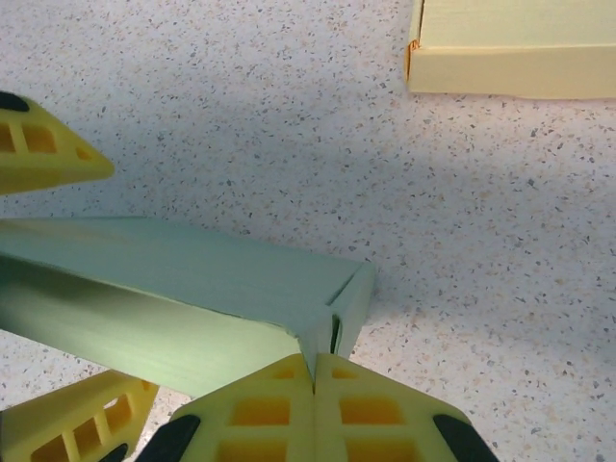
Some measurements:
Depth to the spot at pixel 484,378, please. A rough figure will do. 8 inches.
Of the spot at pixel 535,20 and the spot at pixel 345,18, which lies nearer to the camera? The spot at pixel 535,20.
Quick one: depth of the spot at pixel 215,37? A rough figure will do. The spot at pixel 215,37 sits about 12 inches away.
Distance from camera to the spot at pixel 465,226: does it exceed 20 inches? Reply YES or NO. NO
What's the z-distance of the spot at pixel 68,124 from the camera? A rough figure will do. Looks like 12 inches.
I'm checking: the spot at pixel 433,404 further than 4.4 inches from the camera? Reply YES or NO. NO
